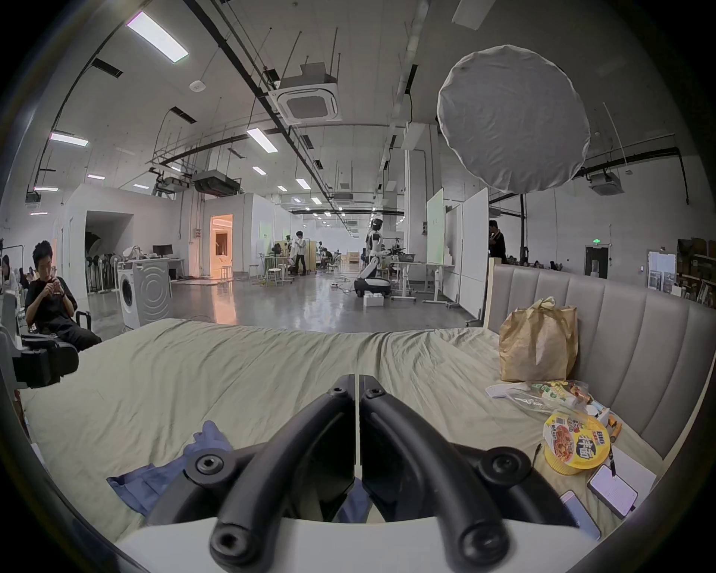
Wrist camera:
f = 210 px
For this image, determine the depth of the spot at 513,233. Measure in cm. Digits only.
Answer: 686
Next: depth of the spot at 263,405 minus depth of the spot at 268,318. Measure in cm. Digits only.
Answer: -239
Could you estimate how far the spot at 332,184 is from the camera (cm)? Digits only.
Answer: 753
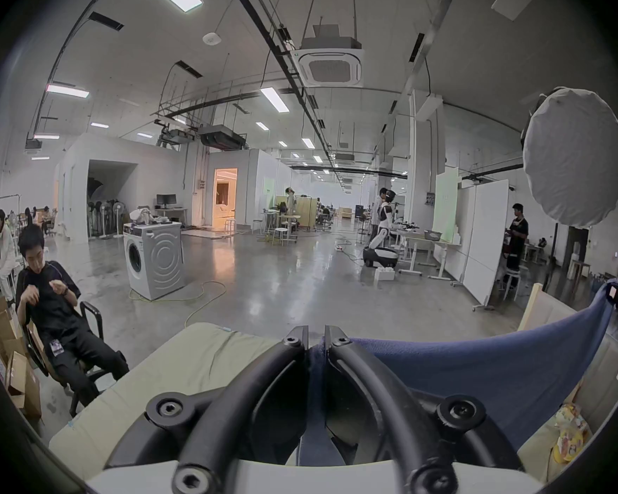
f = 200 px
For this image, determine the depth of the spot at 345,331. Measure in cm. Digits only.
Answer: 181
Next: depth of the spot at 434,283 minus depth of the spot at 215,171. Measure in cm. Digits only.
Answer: -349
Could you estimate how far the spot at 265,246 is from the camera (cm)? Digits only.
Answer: 502
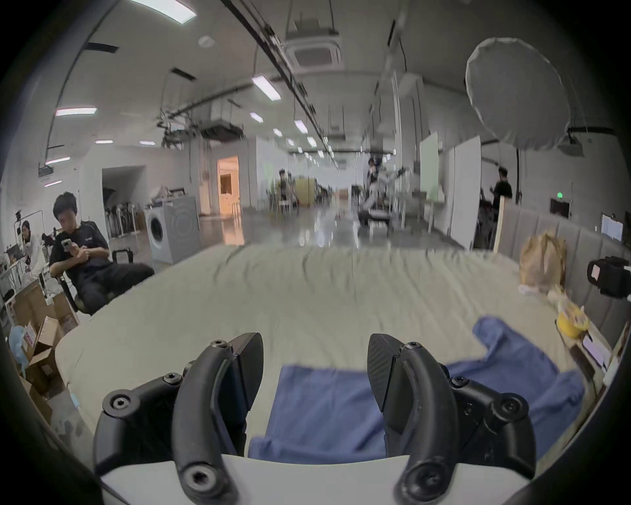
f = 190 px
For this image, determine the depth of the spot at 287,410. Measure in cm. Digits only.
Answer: 23
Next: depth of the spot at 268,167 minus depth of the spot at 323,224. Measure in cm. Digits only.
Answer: 245
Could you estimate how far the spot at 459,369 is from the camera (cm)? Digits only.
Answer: 26
